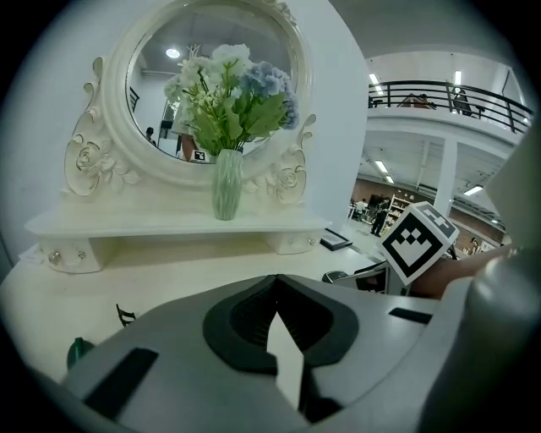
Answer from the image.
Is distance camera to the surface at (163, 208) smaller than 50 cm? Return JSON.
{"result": true}
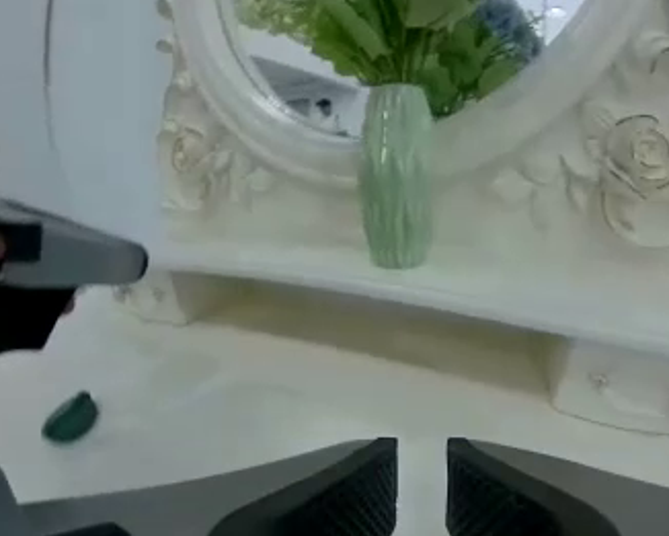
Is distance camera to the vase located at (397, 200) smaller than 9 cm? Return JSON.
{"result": false}
